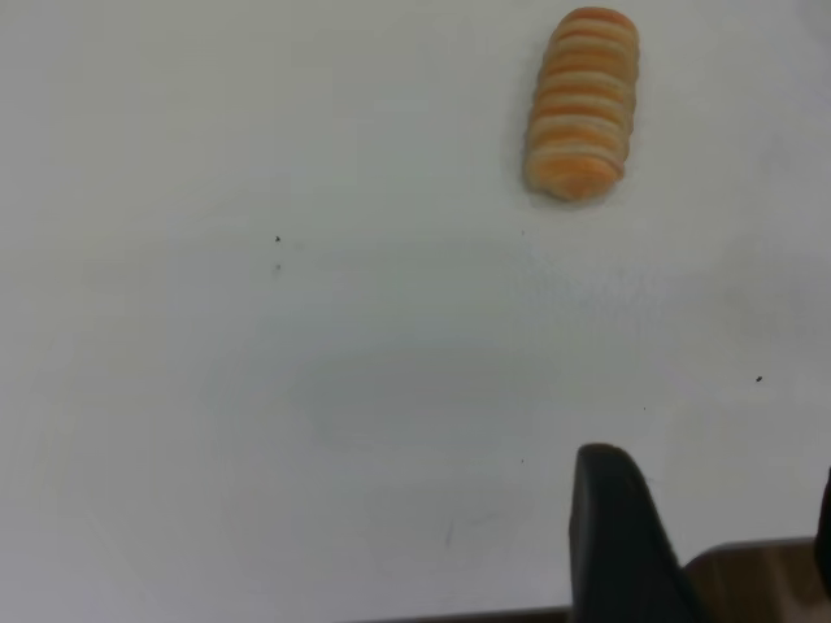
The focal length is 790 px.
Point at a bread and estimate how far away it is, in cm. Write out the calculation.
Location: (584, 100)
Endpoints: (535, 95), (632, 111)
Size in pixels = sqrt((632 - 535)^2 + (111 - 95)^2) = 98 px
True size: about 6.3 cm
Depth = focal length * true size / size in pixels = 790 * 6.3 / 98 = 50.8 cm
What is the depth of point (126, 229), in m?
0.51
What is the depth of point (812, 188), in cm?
52.2
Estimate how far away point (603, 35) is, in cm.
53.0
